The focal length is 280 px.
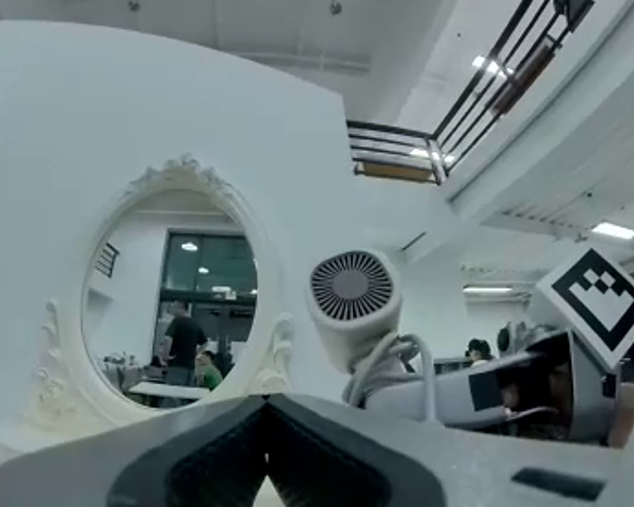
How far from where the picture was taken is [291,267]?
689 millimetres

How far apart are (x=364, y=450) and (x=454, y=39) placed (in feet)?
17.011

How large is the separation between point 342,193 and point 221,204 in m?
0.357

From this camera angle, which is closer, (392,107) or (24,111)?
(24,111)

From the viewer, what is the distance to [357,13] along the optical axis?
11.307 ft

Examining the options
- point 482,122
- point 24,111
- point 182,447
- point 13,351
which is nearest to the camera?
point 182,447

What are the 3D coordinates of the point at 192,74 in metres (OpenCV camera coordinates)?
(-0.457, -0.711, 0.902)

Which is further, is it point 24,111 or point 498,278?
point 498,278

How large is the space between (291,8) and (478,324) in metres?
5.862

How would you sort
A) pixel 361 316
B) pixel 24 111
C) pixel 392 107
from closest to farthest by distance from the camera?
pixel 361 316, pixel 24 111, pixel 392 107

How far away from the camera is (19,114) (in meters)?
0.660

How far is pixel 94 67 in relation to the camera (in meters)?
0.830

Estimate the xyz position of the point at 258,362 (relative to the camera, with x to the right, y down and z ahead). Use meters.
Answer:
(-0.121, 0.238, 0.564)

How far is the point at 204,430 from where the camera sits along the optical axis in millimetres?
72

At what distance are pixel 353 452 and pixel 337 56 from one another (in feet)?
17.253

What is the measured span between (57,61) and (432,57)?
15.649 ft

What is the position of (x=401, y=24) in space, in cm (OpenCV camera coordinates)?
(139.7, -337.4, 352.0)

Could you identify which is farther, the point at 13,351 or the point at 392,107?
the point at 392,107

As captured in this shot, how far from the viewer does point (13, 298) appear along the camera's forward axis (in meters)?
0.461

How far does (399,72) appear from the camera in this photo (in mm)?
4182

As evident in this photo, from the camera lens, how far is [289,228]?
0.730m

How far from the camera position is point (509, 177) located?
87.26 inches

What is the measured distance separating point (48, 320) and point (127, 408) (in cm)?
30.2
